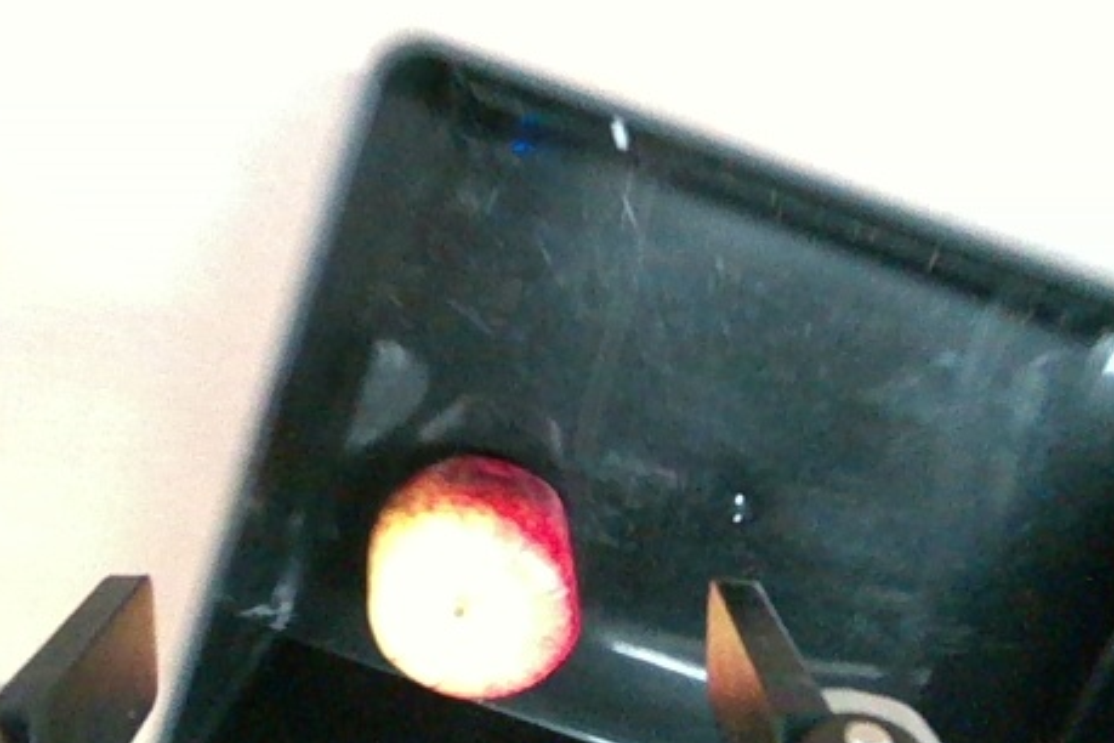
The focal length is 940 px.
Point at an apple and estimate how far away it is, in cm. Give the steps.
Position in the image: (474, 593)
Edge pixels: (473, 457), (473, 698)
Size in pixels = 698 - 457 = 241 px
Real size ~ 7.7 cm
Distance = focal length * real size / size in pixels = 940 * 7.7 / 241 = 30.0 cm
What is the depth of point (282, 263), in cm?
34.0
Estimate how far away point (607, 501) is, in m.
0.35
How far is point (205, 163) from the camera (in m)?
0.34
